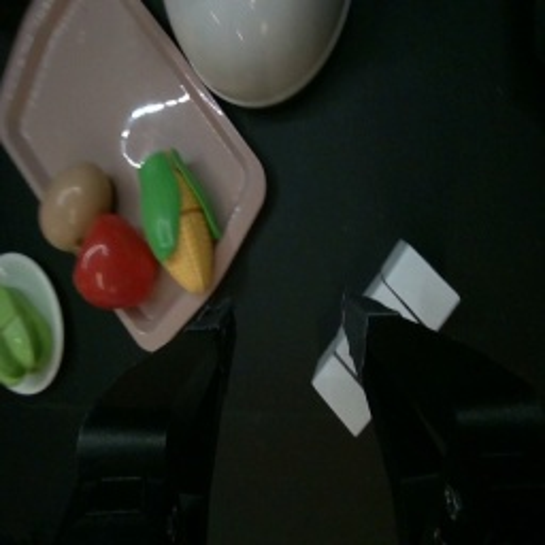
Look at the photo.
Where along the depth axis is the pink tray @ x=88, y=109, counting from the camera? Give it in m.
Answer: 0.276
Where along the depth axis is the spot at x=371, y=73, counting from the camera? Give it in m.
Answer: 0.209
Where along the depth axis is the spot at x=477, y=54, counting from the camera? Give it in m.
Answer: 0.191
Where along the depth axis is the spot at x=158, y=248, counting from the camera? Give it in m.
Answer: 0.226
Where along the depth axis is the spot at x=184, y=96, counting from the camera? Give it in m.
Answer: 0.248
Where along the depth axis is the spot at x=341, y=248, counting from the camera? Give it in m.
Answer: 0.223
